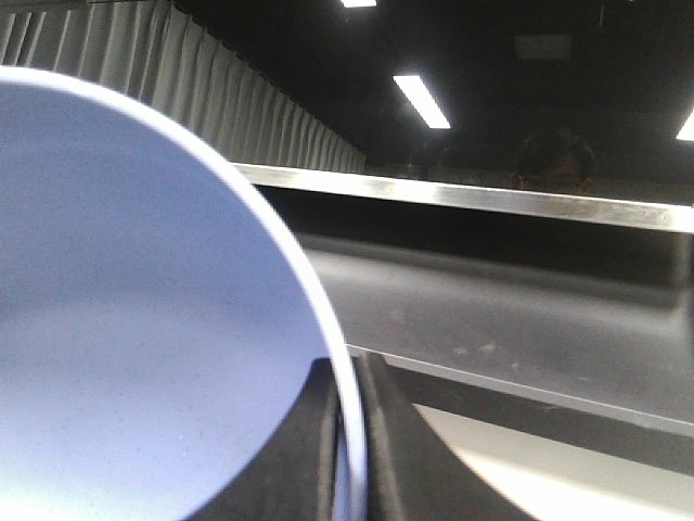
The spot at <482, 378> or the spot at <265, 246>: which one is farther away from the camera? the spot at <482, 378>
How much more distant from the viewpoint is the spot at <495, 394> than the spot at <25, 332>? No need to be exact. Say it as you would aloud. sixteen centimetres
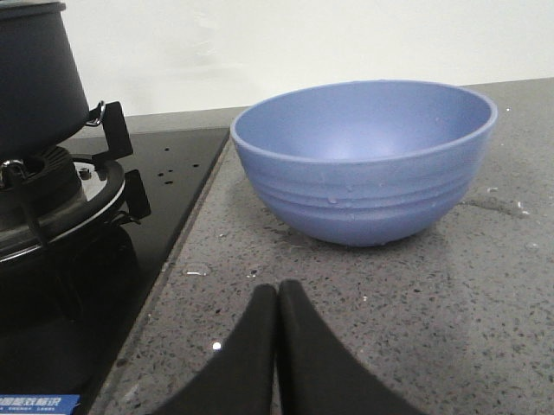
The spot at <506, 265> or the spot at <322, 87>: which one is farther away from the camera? the spot at <322, 87>
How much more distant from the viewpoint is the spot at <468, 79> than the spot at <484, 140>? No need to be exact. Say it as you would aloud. thirty-seven centimetres
